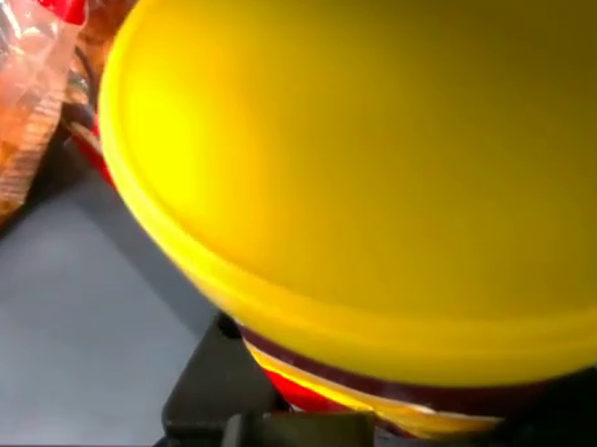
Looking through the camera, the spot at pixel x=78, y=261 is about 0.291 m away.
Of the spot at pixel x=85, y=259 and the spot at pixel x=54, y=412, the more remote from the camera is the spot at pixel x=85, y=259.
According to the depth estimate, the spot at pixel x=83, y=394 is 0.240 m from the camera.
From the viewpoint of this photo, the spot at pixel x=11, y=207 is 0.301 m away.
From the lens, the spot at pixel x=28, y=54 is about 0.240 m away.
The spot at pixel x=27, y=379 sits 0.248 m from the camera.
